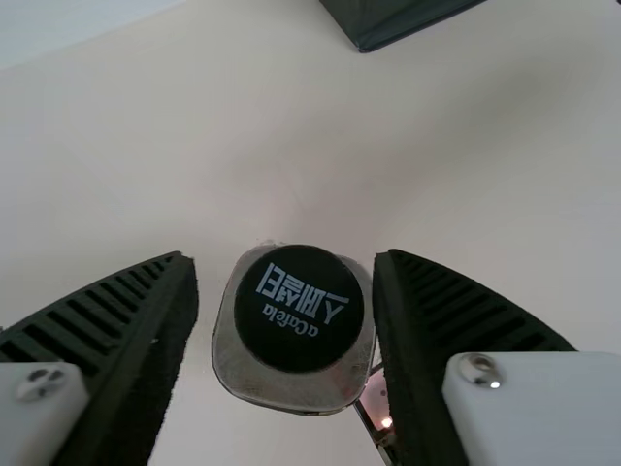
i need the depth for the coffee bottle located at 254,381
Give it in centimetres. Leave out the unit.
12.3
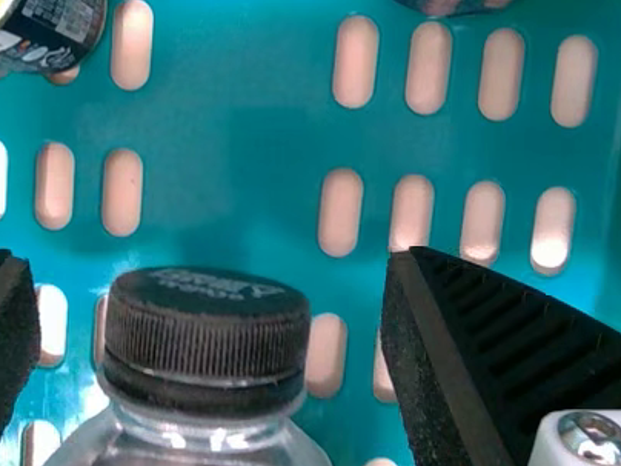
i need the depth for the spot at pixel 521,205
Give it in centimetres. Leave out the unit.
15.7
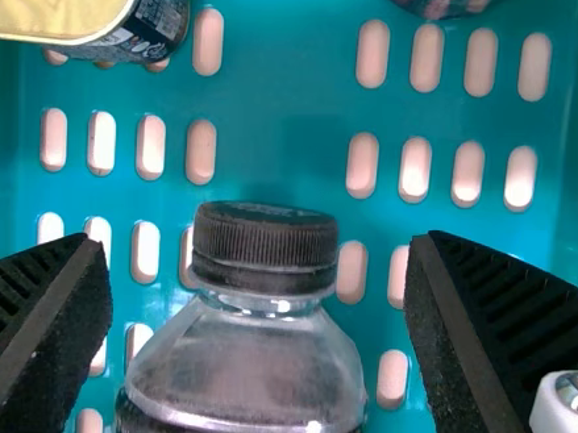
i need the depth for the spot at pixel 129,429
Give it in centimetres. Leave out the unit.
12.4
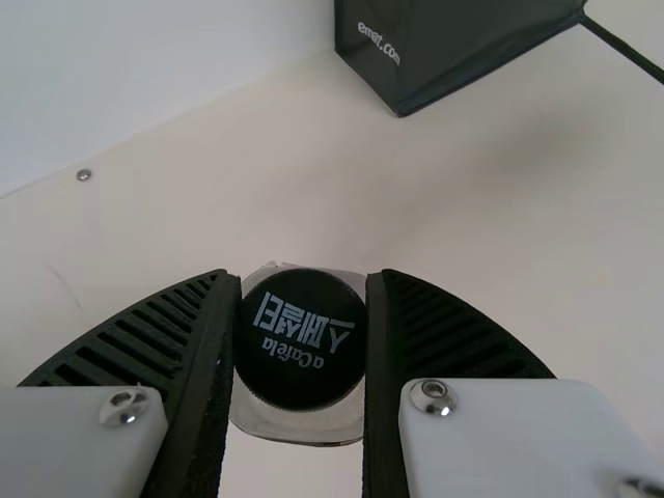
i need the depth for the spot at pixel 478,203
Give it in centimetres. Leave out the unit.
39.4
